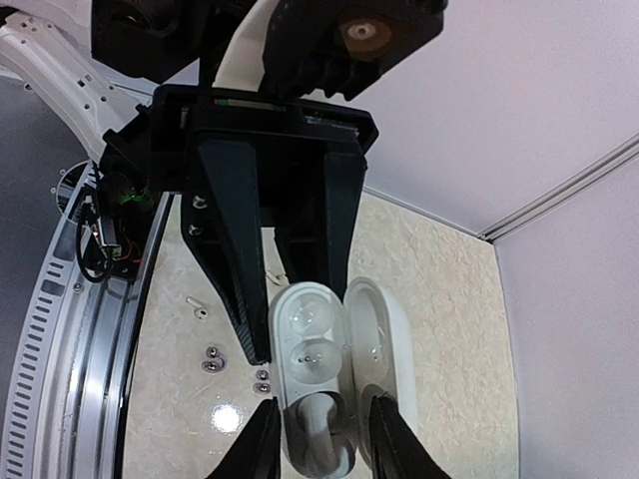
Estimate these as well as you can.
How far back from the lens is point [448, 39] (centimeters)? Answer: 39.1 centimeters.
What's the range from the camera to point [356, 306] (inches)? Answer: 4.0 inches.
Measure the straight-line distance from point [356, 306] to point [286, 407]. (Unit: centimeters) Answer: 3.8 centimeters.
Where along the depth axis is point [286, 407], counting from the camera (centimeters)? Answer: 9.3 centimeters.
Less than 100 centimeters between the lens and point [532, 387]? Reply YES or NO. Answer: YES.
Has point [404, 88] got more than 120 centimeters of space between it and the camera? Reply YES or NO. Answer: NO.
